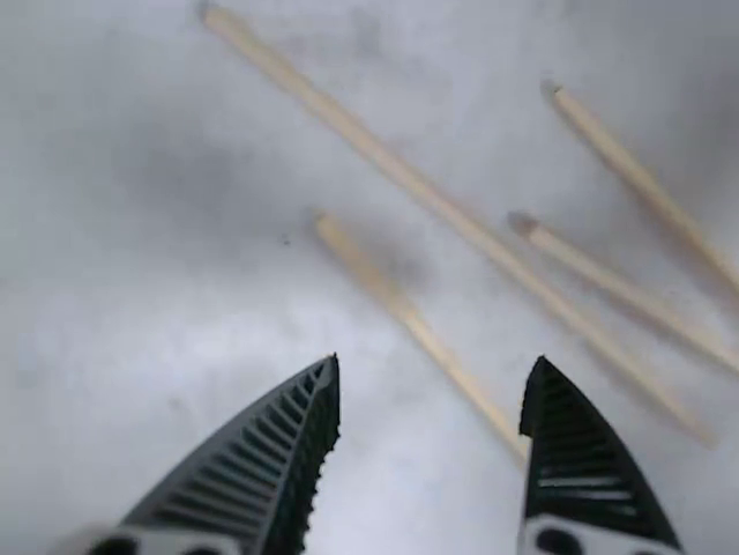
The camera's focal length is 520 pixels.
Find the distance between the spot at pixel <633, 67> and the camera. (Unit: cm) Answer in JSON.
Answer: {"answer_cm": 12.4}
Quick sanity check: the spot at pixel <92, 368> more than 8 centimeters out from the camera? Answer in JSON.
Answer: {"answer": true}
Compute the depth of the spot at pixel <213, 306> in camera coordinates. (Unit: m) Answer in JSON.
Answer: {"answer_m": 0.147}
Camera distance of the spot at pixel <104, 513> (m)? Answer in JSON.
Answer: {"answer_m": 0.179}
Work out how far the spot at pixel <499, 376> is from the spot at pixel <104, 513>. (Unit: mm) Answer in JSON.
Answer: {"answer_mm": 140}
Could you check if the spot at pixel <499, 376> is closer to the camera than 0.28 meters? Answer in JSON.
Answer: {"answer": true}
